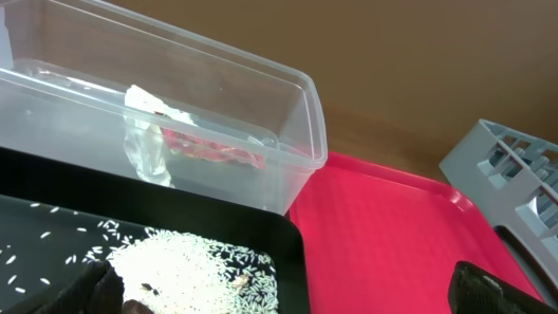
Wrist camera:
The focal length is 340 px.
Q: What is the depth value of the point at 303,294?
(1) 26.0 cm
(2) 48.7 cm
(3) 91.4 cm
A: 1
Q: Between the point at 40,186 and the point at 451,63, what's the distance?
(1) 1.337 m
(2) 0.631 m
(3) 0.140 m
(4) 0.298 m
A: 2
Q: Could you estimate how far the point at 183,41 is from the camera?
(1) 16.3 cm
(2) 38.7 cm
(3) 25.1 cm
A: 2
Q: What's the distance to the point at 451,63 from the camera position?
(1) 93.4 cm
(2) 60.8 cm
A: 2
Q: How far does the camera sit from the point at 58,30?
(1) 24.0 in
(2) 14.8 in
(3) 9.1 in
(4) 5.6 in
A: 2
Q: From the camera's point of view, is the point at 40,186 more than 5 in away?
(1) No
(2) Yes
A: 2
